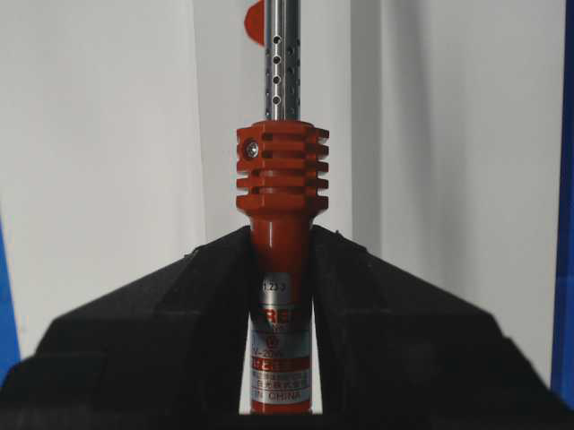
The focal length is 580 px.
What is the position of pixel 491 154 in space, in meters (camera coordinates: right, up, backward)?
(0.082, 0.027, -0.229)

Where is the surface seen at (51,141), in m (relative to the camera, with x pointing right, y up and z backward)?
(-0.092, 0.032, -0.231)

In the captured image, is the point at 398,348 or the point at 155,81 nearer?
the point at 398,348

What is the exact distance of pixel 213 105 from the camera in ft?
0.71

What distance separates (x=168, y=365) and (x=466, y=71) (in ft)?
0.62

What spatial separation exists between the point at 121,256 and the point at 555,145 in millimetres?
179

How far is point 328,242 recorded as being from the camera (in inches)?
5.29

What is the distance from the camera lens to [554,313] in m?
0.24

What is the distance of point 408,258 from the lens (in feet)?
0.78

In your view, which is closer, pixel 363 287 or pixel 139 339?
pixel 139 339

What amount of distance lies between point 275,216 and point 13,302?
152 millimetres

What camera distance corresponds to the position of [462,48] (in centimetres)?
22.2

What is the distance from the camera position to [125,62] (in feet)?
0.74

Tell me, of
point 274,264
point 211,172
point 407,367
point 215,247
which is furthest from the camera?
point 211,172

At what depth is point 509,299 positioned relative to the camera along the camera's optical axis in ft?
0.79

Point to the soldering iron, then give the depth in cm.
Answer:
(280, 270), 14.6 cm

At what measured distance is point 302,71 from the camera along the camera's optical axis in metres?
0.21

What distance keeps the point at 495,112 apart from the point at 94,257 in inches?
6.71
